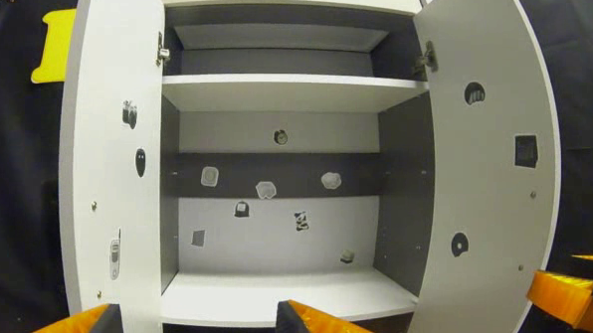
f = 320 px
Between the surface at (230,322) and the surface at (304,234), the one lying at greater depth is the surface at (304,234).
Looking through the camera, the surface at (361,79) is about 48.5 cm away.
In camera coordinates, the surface at (325,155) has a depth of 72.2 cm.
Ranking the surface at (362,64) and the surface at (430,323) by depth, the farther comes out as the surface at (362,64).
The camera sees the surface at (386,83) at a depth of 49.1 cm.
Taking depth into account, the surface at (362,64) and the surface at (386,83) are 29.1 cm apart.
